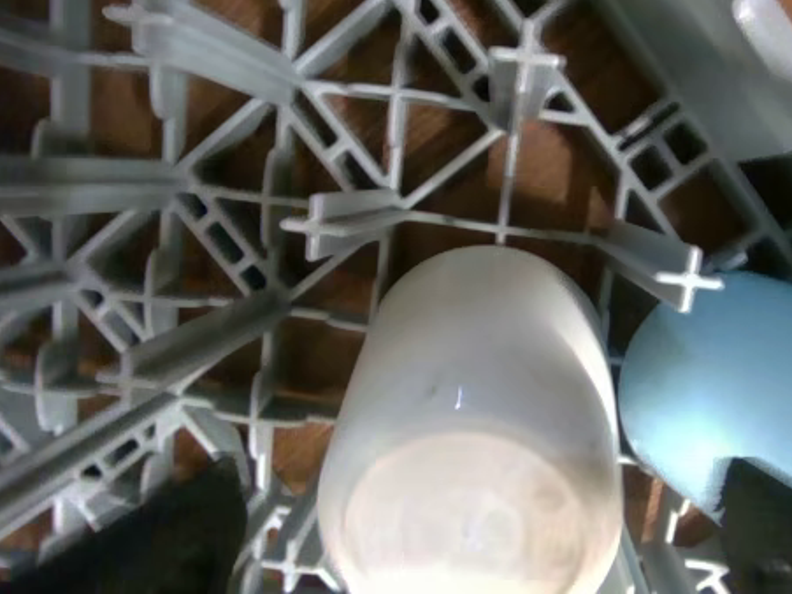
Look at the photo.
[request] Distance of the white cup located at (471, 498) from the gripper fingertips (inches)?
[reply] 0.6
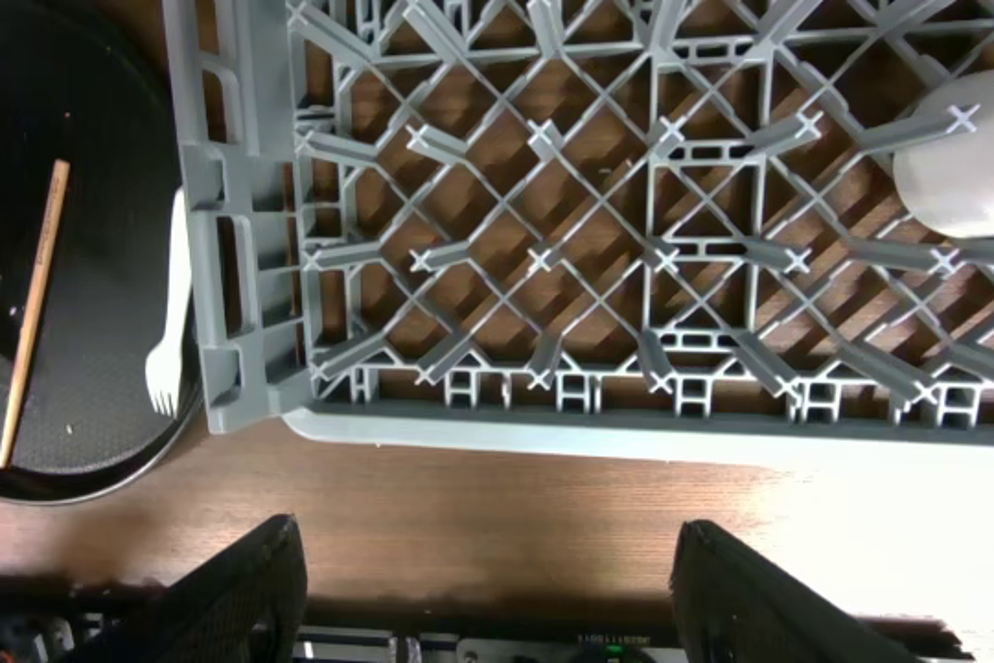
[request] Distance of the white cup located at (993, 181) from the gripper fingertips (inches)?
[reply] 9.9
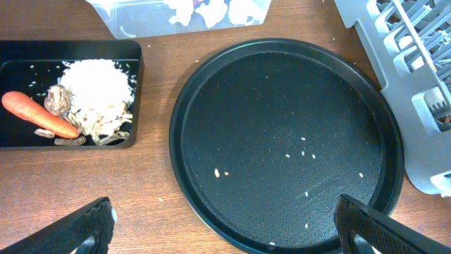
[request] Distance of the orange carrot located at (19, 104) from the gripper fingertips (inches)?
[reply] 15.8
